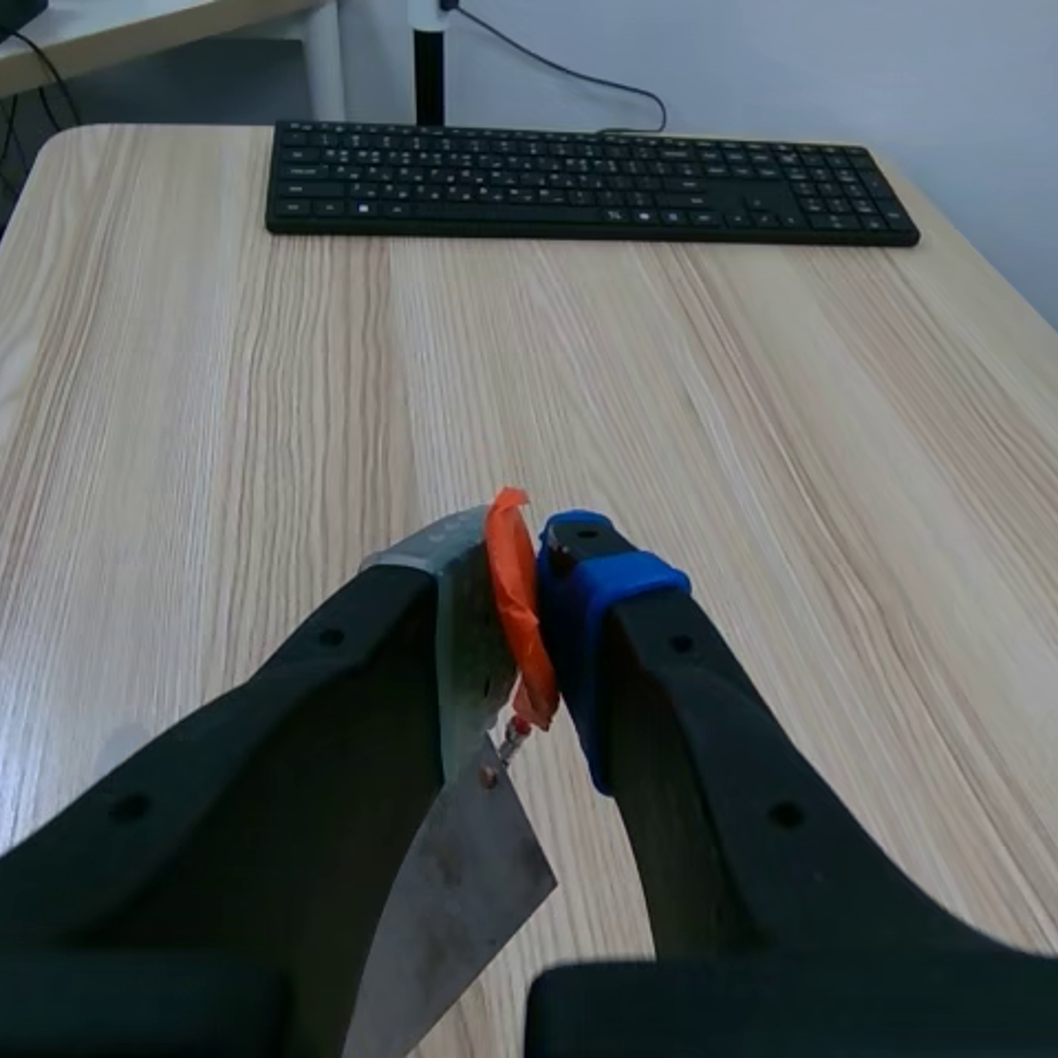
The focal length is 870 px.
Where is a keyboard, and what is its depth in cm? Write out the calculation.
Position in the image: (344, 177)
Edges: (270, 176), (895, 196)
Apparent span = sqrt((895 - 270)^2 + (196 - 176)^2) = 625 px
Physical span ≈ 40.6 cm
Depth = focal length * physical span / apparent span = 870 * 40.6 / 625 = 56.5 cm
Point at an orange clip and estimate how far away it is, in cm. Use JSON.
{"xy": [505, 534], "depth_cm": 11.7}
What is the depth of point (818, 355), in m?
0.474
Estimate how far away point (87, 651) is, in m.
0.299
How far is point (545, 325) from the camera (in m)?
0.463
